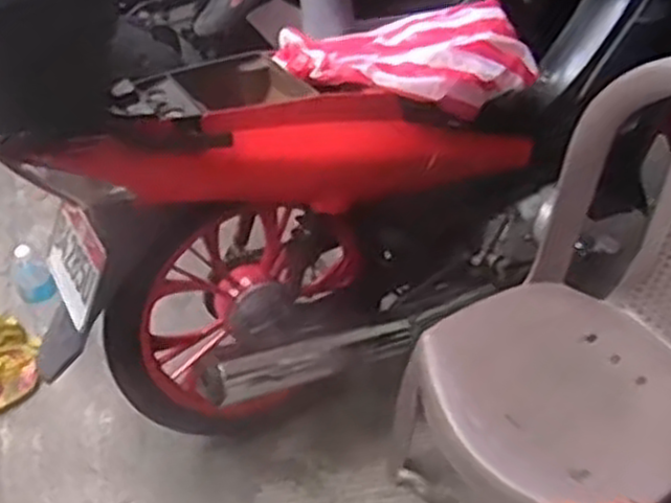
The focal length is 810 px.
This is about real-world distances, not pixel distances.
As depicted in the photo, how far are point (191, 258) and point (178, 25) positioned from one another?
0.91 metres

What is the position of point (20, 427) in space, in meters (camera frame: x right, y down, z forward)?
(-0.664, 0.366, 1.701)

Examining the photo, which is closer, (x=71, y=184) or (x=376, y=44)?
(x=71, y=184)

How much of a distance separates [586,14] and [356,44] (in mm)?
493

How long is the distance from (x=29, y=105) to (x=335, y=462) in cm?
97.0

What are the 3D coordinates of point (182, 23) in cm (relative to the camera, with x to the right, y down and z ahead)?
(-40.7, -60.6, 210.2)

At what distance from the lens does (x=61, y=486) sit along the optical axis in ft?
5.25

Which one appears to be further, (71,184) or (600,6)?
(600,6)

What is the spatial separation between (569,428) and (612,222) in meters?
0.80

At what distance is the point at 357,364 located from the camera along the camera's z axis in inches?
60.72

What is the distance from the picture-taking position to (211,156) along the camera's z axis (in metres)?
1.20

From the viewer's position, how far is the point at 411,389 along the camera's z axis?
1297 mm

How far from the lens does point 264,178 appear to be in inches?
49.62

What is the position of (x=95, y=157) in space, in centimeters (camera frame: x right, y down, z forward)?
(-34.4, -13.6, 113.9)

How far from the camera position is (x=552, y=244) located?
1.39m

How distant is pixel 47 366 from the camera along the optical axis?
1347mm

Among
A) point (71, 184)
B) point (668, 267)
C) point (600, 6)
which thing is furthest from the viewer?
point (600, 6)

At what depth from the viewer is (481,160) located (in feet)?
4.93

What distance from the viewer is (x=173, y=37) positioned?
6.938ft

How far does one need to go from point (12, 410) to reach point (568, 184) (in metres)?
1.22

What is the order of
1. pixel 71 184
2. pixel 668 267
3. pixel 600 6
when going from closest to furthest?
1. pixel 71 184
2. pixel 668 267
3. pixel 600 6

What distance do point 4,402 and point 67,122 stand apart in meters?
0.87
